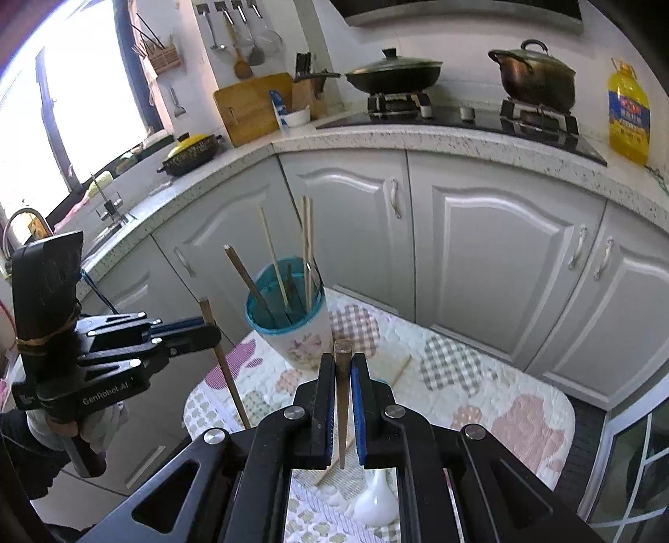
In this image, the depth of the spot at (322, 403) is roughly 9 cm.
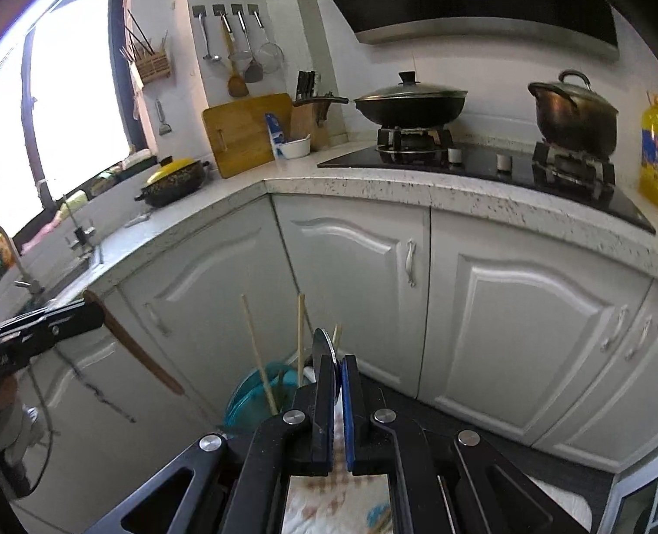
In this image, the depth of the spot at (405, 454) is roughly 6 cm.
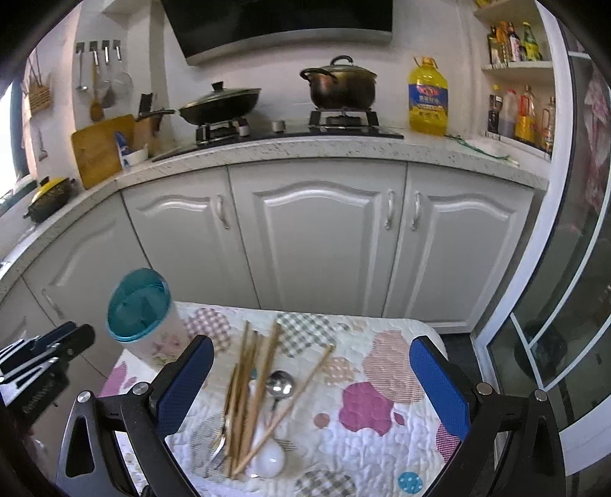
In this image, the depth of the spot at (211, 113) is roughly 62 cm.
